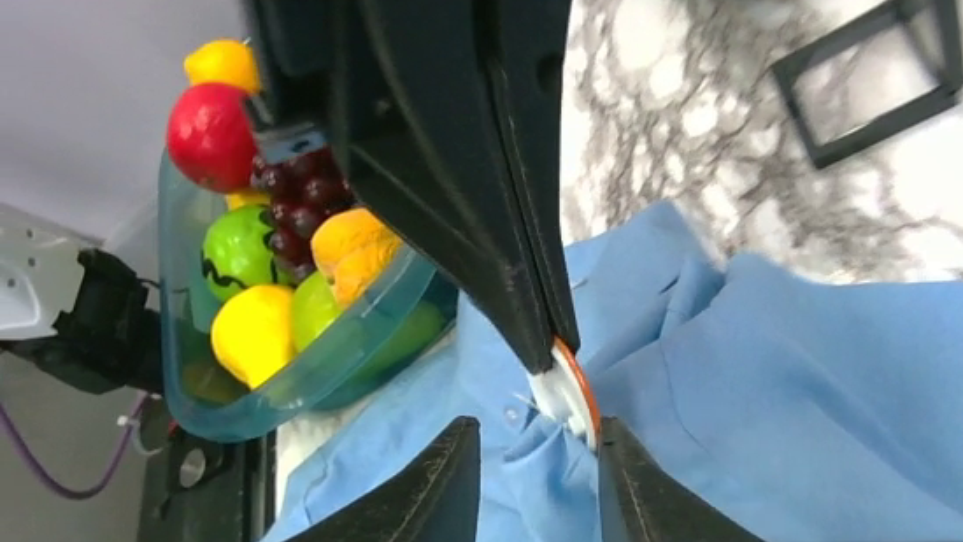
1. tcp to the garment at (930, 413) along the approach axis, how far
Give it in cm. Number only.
6.9
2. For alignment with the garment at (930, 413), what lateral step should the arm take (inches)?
5.9 right
